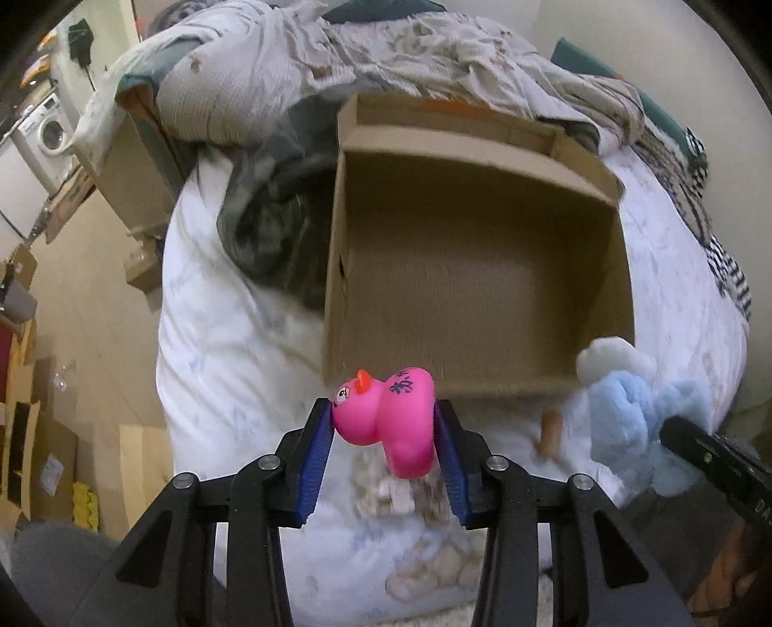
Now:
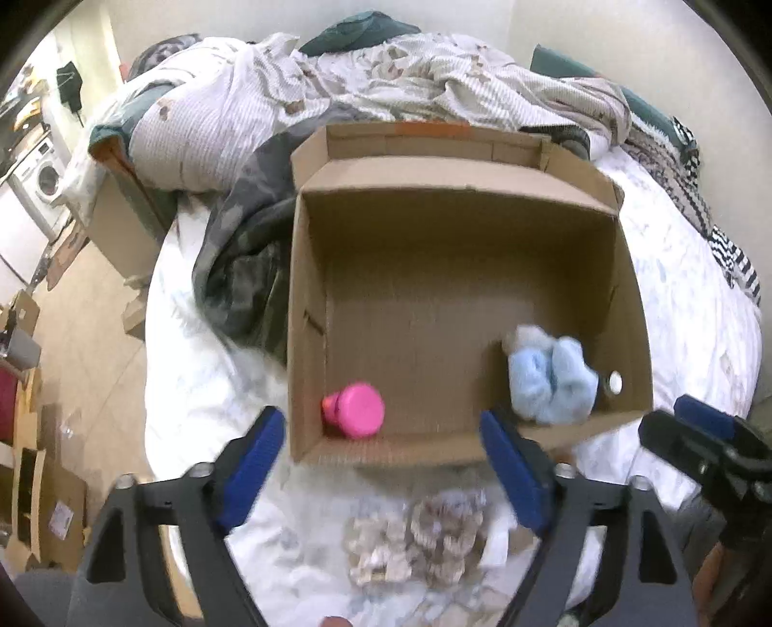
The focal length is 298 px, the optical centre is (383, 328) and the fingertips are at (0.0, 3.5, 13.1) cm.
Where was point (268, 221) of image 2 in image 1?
[297, 174]
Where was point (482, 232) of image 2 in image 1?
[495, 205]
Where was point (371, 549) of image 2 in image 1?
[378, 481]
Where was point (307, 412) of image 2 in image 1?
[335, 348]
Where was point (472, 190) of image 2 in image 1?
[493, 167]
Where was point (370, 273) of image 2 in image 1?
[391, 231]
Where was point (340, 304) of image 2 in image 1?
[361, 255]
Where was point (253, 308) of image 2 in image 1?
[281, 251]
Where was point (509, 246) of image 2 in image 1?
[516, 221]
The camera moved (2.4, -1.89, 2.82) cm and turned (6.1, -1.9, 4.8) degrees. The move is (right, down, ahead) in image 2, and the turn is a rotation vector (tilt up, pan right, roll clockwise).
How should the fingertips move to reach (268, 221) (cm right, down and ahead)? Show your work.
Match in image 1: (297, 174)
Lens distortion: significant, but it mostly cancels in the depth
With the camera's turn undone = (297, 174) rotated by (-6.1, 1.9, -4.8) degrees = (301, 220)
Disparity in x = 301 - 268 = 33 px
Pixels from centre = 301 - 383 = -82 px
Depth = (focal length × move right - pixels from centre × move ahead) / disparity = (298 × 2.4 - (-82) × 2.82) / 33 = (715.2 - (-231.24)) / 33 = 946.44 / 33 = 28.7 cm
Right of the camera ≈ -12.3 cm
Down from the camera ≈ -11.4 cm
Offset = (right, down, depth) - fingertips = (-12.3, -11.4, 28.7) - (0.0, 3.5, 13.1) = (-12.3, -14.9, 15.6) cm
Would closing now pinch that exact spot? no
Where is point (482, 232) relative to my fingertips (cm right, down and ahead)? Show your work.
Match in image 1: (495, 205)
Lens distortion: too large to triangulate
Estimated depth ≈ 25.3 cm
Right of the camera ≈ 9.2 cm
Down from the camera ≈ -8.8 cm
Offset = (right, down, depth) - fingertips = (9.2, -8.8, 25.3) - (0.0, 3.5, 13.1) = (9.2, -12.3, 12.2) cm
Would closing now pinch that exact spot? no
